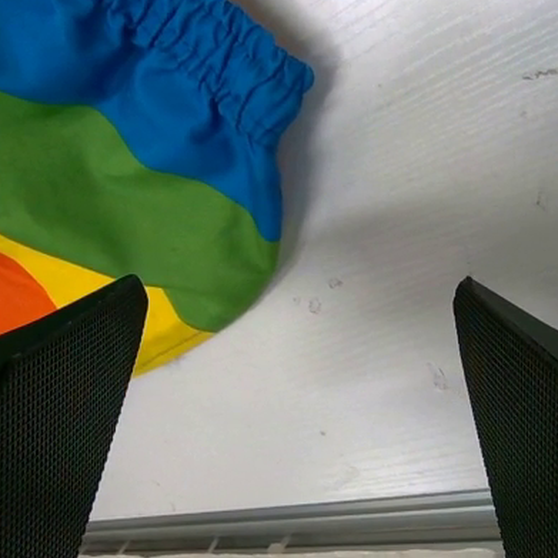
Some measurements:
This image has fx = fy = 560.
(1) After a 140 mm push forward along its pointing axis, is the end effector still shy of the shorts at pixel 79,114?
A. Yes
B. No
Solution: B
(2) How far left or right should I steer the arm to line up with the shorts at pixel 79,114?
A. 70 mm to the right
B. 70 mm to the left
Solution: B
